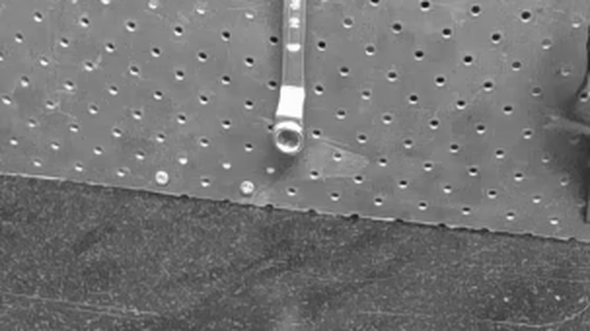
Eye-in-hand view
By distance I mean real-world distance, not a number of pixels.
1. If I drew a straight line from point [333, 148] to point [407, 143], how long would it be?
1.7 in
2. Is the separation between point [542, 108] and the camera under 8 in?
No
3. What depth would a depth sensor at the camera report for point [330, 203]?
15.2 in
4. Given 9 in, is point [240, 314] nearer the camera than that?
No
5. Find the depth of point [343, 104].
13.9 in
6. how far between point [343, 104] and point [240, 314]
4.9 in
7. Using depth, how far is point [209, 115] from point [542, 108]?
7.4 in
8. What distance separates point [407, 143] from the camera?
14.1 in
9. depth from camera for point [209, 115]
14.6 in
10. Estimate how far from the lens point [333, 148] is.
14.5 in
